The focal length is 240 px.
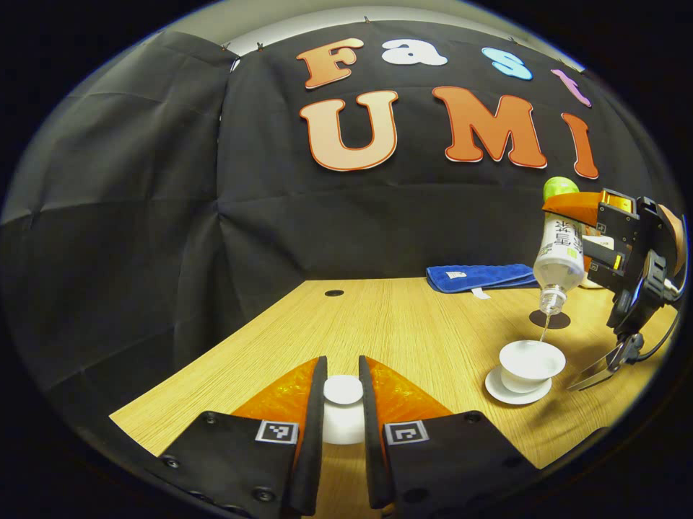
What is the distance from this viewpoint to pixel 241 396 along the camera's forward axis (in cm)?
22.1

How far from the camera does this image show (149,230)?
15.82 inches

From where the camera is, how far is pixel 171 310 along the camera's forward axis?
457 millimetres

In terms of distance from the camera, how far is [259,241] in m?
0.701

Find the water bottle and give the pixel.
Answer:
[558, 249]

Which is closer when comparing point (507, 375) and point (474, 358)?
point (507, 375)

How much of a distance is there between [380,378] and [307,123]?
763 millimetres

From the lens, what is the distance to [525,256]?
58.7 centimetres

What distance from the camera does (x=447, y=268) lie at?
0.665 m

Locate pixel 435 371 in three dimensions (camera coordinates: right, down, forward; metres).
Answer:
(0.124, 0.175, 0.267)

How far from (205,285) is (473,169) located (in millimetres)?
875

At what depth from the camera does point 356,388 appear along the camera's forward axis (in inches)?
4.04

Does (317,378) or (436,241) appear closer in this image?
(317,378)

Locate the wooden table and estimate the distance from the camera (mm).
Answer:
[412,324], 426 mm

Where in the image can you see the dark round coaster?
(550, 318)

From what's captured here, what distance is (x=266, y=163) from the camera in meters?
0.648

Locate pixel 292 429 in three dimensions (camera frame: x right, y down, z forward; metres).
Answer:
(-0.020, 0.071, 0.062)

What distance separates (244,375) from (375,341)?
22.6 cm

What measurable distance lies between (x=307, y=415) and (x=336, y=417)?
1.5 cm

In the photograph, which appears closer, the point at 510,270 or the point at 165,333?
the point at 165,333

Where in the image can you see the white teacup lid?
(343, 390)

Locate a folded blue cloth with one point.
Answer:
(481, 277)
